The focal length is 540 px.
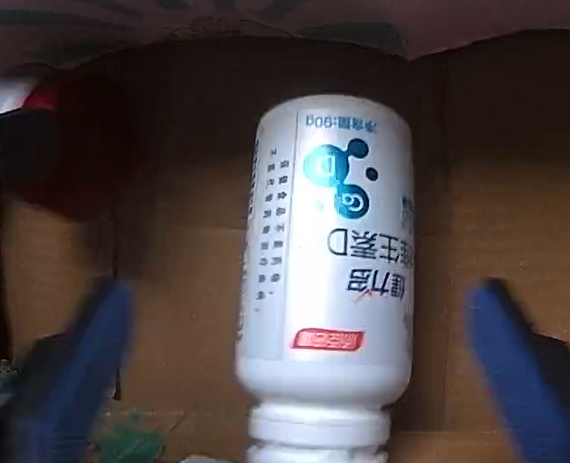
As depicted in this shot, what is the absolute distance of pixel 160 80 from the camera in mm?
200

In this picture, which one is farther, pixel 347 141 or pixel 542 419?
pixel 347 141

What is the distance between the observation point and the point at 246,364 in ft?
0.477

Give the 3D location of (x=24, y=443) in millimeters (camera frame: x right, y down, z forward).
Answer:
(-39, 33, 70)

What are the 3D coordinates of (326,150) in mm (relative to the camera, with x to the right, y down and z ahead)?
(11, -21, 141)

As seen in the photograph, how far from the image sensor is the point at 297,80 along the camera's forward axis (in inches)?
7.21

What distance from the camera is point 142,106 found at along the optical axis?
205 millimetres

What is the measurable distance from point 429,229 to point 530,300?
4.3cm

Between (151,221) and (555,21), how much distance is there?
6.43 inches

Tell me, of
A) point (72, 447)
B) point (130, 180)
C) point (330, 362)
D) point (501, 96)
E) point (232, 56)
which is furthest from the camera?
point (130, 180)

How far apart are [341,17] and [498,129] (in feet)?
0.208

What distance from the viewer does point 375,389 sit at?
13.8cm

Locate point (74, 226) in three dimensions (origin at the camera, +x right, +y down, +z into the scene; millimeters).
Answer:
(-92, 0, 223)

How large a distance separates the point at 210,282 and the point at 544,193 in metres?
0.124

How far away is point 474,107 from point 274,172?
71 mm

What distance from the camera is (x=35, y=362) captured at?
87 millimetres

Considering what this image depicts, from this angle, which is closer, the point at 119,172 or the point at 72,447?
the point at 72,447

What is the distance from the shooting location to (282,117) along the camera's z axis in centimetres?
14.6

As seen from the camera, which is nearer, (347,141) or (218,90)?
(347,141)

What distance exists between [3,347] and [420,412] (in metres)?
0.199

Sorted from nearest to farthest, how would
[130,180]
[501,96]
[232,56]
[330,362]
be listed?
[330,362] < [501,96] < [232,56] < [130,180]

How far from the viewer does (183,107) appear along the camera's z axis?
7.82 inches

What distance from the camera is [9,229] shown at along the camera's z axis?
236 millimetres
